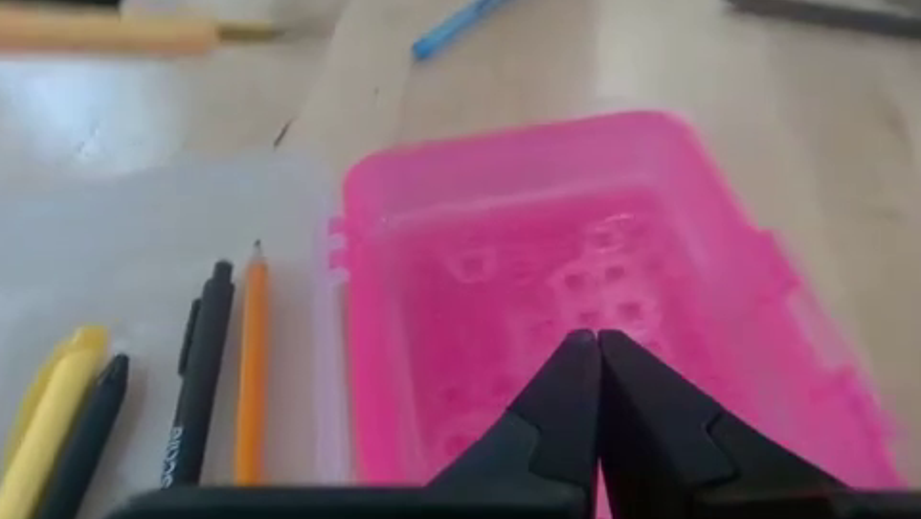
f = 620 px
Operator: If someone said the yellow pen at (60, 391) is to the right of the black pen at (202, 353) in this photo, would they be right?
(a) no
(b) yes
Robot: (a)
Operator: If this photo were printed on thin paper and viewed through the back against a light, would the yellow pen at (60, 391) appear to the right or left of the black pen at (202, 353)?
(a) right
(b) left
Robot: (a)
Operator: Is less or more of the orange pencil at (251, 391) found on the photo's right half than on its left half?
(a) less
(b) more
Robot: (a)
